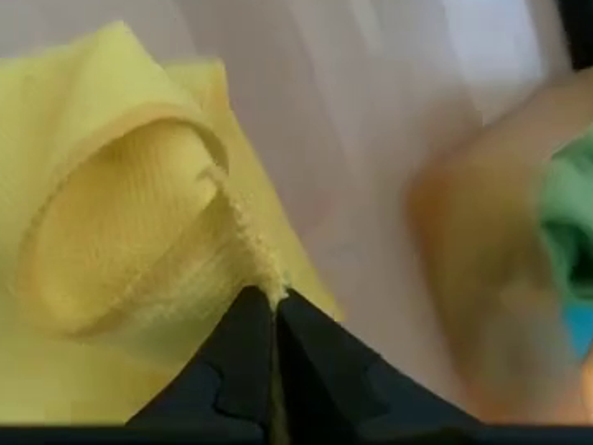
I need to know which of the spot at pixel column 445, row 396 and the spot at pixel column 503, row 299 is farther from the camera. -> spot at pixel column 445, row 396
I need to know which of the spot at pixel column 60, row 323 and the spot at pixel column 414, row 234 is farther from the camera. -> spot at pixel column 414, row 234
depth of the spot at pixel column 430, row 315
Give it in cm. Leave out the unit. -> 27.6
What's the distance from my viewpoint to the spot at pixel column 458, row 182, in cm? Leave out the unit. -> 25.6
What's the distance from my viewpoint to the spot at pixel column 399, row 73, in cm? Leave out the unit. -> 26.0
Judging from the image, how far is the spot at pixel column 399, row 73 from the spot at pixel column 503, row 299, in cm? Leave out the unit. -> 11.2
